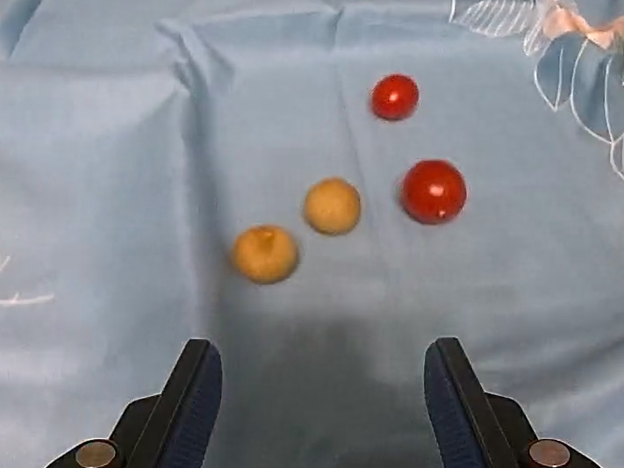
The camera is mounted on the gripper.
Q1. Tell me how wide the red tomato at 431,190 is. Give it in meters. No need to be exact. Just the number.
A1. 0.03

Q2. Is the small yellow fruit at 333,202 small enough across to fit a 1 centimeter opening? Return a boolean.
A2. false

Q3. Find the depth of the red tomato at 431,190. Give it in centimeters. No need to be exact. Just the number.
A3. 25

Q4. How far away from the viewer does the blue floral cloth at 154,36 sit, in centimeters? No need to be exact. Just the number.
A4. 30

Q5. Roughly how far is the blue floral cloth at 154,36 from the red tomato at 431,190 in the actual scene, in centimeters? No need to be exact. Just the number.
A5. 18

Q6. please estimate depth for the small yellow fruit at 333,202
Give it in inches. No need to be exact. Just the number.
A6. 10

